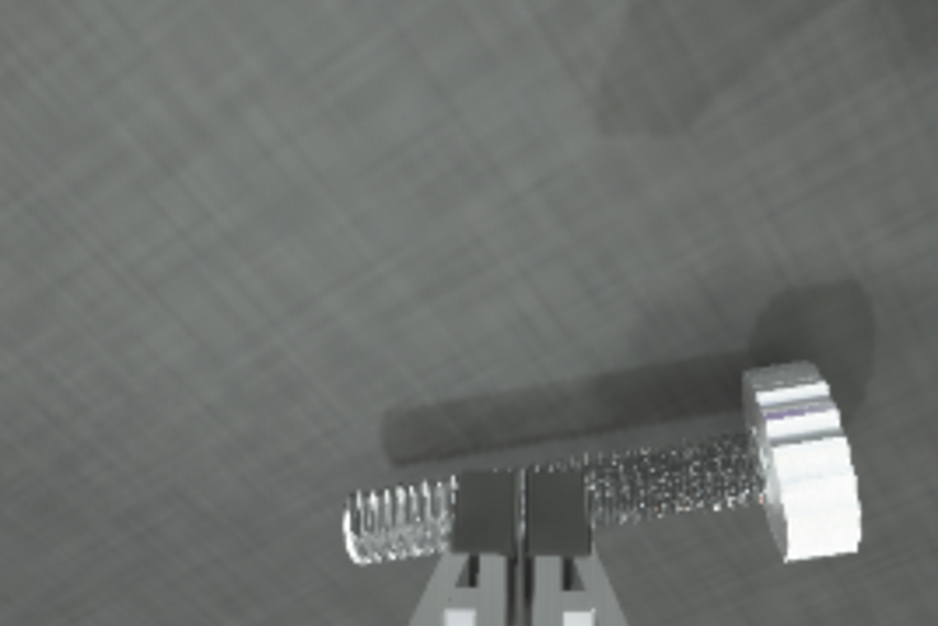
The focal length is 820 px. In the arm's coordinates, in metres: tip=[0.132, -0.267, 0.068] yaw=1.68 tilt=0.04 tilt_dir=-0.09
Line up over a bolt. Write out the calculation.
Bolt: at (666, 480)
Spot straight below the gripper: (528, 269)
Error right in the image: about 0.029 m
Error up in the image: about -0.033 m
Image right, in the arm's axes = (cos(yaw), sin(yaw)) = (cos(1.68), sin(1.68)) = (-0.109, 0.994)
Image up, in the arm's axes = (-sin(yaw), cos(yaw)) = (-0.994, -0.109)
Move = error right * image right + error up * image up = 0.029 * (-0.109, 0.994) + (-0.033) * (-0.994, -0.109) = (0.030, 0.032) m
New position = tip + move = (0.132, -0.267) + (0.030, 0.032) = (0.162, -0.235) m
Distance to move = sqrt(0.030^2 + 0.032^2) = 0.044 m
Lined up before the move (within 0.02 m)? 0.044 >= 0.02, so no
